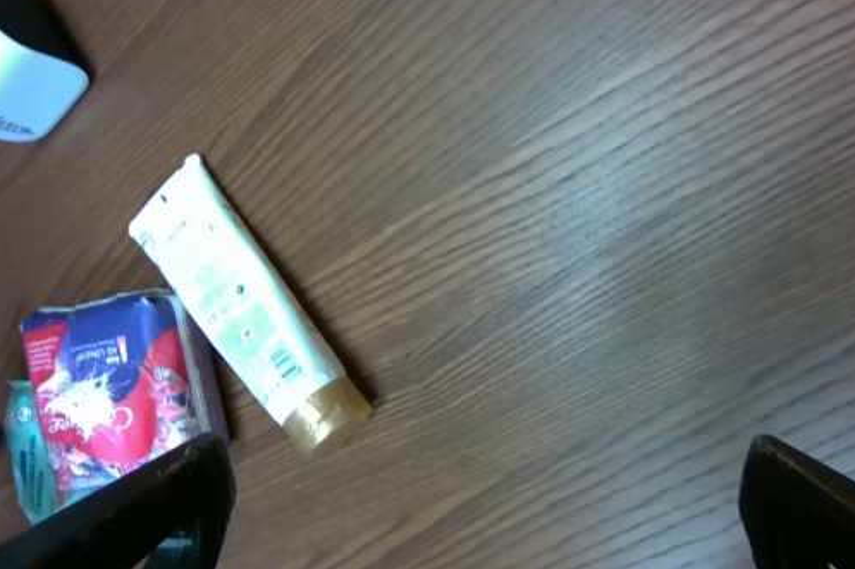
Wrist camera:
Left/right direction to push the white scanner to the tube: right.
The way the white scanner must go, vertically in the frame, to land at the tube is down.
